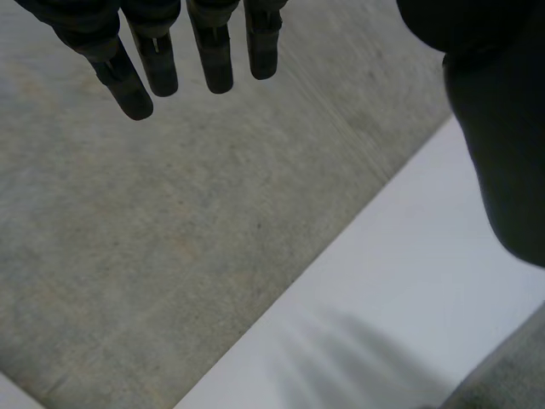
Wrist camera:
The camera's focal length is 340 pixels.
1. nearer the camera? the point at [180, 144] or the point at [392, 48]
Of the point at [180, 144] and the point at [392, 48], the camera is closer to the point at [180, 144].
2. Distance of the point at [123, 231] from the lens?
Relative to the camera, the point at [123, 231] sits at a depth of 45.3 cm.
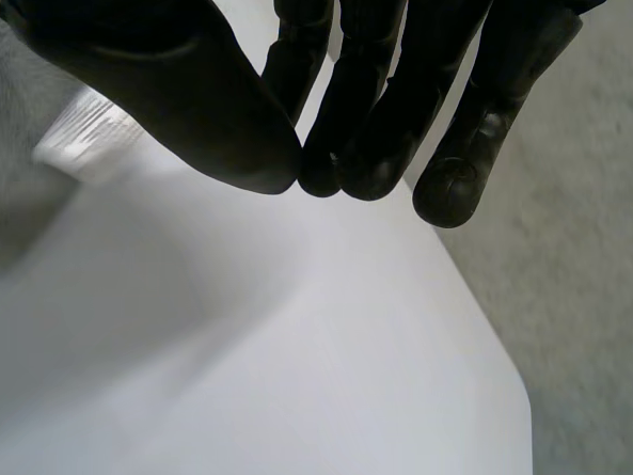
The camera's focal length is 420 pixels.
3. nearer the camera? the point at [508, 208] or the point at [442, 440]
Of the point at [508, 208] and the point at [442, 440], the camera is closer to the point at [442, 440].
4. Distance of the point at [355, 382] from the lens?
Relative to the camera, the point at [355, 382] sits at a depth of 28.8 cm.
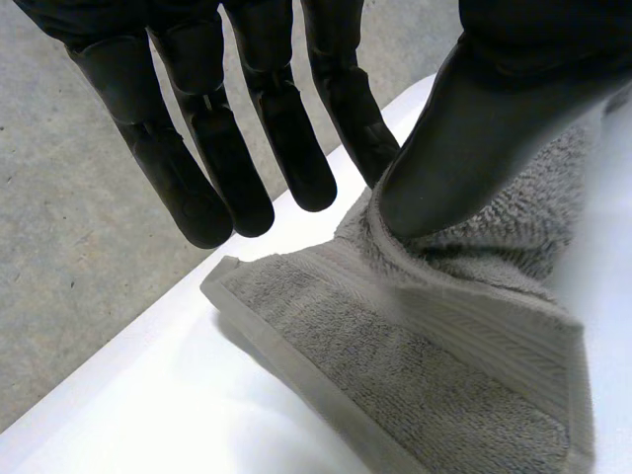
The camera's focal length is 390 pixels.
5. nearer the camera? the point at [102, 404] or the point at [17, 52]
Of the point at [102, 404] and the point at [17, 52], the camera is closer to the point at [102, 404].
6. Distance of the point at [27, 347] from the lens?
Relative to the camera, the point at [27, 347] sits at a depth of 53.2 cm.
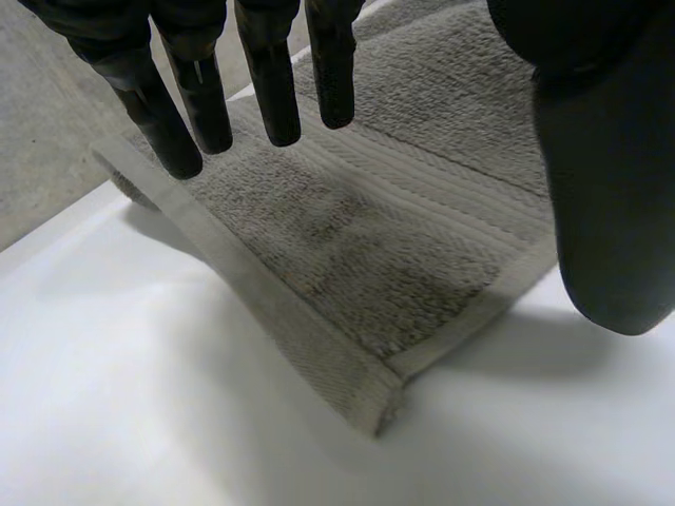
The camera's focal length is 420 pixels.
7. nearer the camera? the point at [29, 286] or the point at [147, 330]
Of the point at [29, 286] and the point at [147, 330], the camera is closer to the point at [147, 330].
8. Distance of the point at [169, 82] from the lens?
Relative to the camera, the point at [169, 82] sits at a depth of 63.2 cm.
